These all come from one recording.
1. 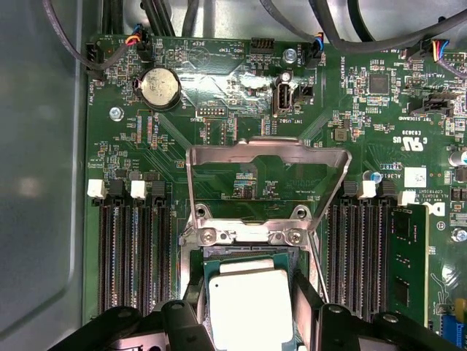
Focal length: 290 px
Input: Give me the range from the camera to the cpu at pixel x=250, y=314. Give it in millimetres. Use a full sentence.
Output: From the lens, the cpu at pixel x=250, y=314 is about 149 millimeters away.
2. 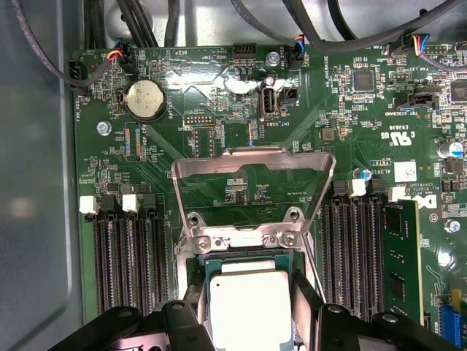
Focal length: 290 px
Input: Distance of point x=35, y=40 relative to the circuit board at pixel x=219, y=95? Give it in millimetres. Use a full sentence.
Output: The segment joining the circuit board at pixel x=219, y=95 and point x=35, y=40 has a length of 86 millimeters.
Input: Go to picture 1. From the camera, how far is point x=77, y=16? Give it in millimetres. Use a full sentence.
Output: In camera coordinates, point x=77, y=16 has a depth of 146 millimeters.
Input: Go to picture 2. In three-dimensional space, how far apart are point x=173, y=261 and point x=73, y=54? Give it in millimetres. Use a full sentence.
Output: distance from point x=173, y=261 to point x=73, y=54 is roughly 125 millimeters
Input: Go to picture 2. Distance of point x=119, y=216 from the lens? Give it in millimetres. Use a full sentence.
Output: From the look of it, point x=119, y=216 is 150 millimeters from the camera.
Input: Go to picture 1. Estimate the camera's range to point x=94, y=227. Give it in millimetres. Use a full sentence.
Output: From where the picture was taken, point x=94, y=227 is about 153 millimeters away.
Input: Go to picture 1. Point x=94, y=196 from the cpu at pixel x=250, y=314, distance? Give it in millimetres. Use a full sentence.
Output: The direct distance between point x=94, y=196 and the cpu at pixel x=250, y=314 works out to 99 millimeters.
